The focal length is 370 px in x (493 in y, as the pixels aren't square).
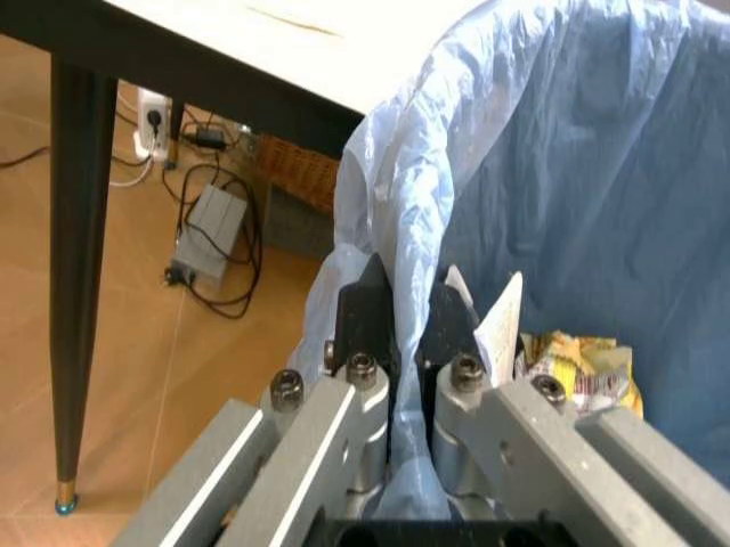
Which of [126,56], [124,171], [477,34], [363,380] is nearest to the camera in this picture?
[363,380]

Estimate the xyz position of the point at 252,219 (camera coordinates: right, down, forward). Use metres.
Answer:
(-0.349, -0.135, 1.187)

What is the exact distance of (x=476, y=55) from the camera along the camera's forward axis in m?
0.148

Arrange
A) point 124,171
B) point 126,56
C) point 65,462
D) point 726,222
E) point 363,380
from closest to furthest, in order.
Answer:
point 363,380 < point 726,222 < point 126,56 < point 65,462 < point 124,171

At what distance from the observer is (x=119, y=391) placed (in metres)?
0.801

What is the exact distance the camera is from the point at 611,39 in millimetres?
176

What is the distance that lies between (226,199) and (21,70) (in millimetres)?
675

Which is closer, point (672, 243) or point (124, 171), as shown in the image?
point (672, 243)

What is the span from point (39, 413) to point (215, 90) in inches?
30.78

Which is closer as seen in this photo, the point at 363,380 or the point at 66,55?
the point at 363,380

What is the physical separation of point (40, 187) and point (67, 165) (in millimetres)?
865

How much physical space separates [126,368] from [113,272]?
21.0 centimetres

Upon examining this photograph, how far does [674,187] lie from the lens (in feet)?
0.653

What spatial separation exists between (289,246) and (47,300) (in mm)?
605

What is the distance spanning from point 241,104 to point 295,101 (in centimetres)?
3.9

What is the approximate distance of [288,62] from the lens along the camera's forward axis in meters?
0.226

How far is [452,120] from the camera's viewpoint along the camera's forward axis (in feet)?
0.471

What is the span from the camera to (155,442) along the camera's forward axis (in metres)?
0.782

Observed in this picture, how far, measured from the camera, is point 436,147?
123mm

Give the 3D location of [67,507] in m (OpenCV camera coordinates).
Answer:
(-0.534, 0.318, 0.667)

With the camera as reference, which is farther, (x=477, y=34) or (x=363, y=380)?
(x=477, y=34)

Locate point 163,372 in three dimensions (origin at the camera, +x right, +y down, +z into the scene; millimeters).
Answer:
(-461, 170, 857)

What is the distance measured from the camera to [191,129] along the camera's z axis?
1.263 m
